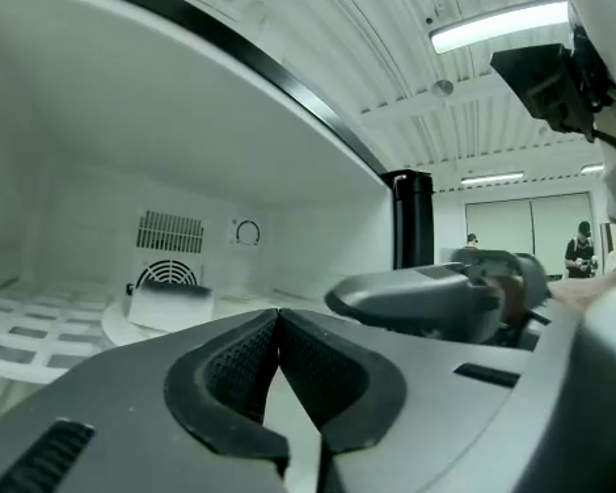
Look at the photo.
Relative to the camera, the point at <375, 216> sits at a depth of 27 cm.
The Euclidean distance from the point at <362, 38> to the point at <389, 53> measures 36 cm.
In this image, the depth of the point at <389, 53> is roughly 145 cm.
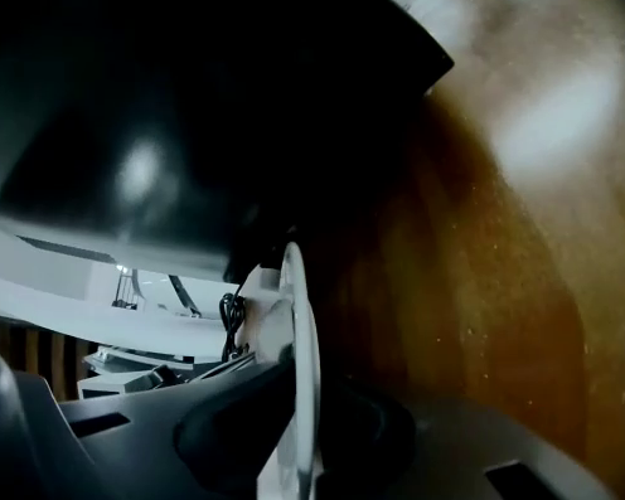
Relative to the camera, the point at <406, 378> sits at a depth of 10 cm.
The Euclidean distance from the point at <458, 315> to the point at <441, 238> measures 5 cm.
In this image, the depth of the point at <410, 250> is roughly 12 cm.
